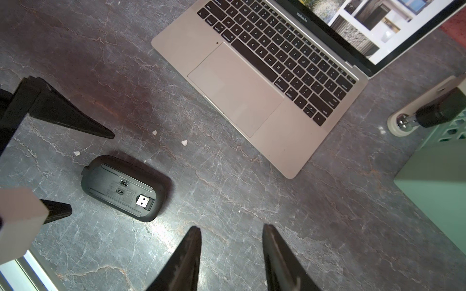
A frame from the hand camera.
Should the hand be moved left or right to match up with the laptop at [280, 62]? right
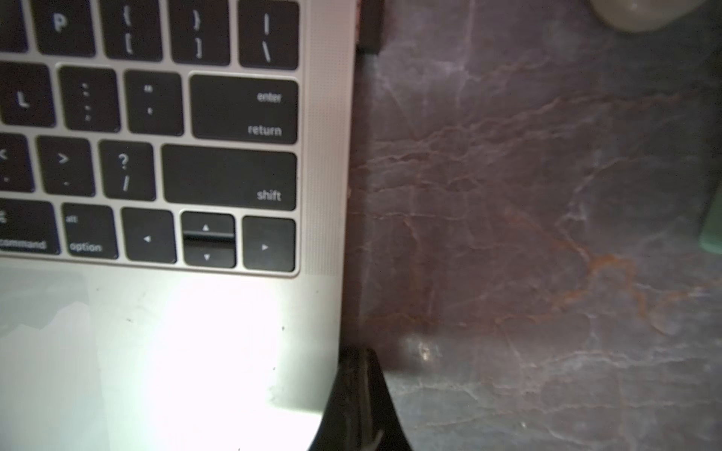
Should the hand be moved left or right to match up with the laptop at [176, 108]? left
